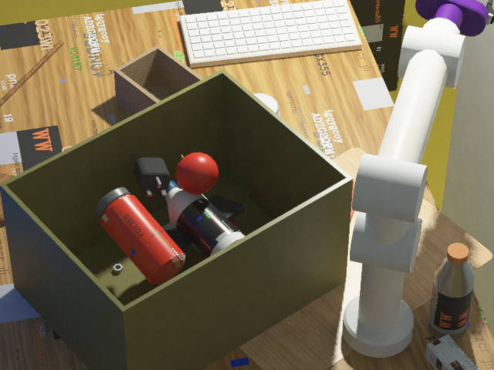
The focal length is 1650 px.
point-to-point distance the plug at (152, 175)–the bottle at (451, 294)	0.46 meters
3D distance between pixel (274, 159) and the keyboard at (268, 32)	0.45 meters
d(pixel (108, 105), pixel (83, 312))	0.58 meters
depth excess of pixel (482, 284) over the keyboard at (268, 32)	0.46 meters
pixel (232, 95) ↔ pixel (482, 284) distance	1.03 meters
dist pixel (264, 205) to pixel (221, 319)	0.31 meters
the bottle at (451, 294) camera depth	2.34 meters
